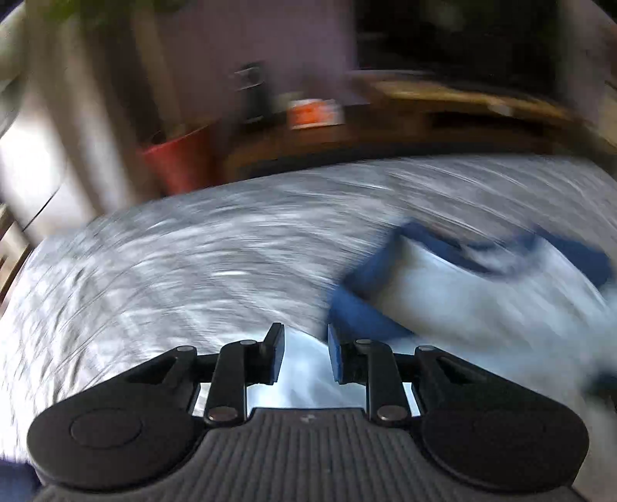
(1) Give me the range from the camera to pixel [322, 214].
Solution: Depth: 0.314 m.
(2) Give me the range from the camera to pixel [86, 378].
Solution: Depth: 0.196 m.
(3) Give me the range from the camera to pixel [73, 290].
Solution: Depth: 0.280 m.
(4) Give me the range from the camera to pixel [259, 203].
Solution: Depth: 0.344 m.
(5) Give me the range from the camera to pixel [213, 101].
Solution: Depth: 0.982 m.
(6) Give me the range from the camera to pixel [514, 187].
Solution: Depth: 0.321 m.
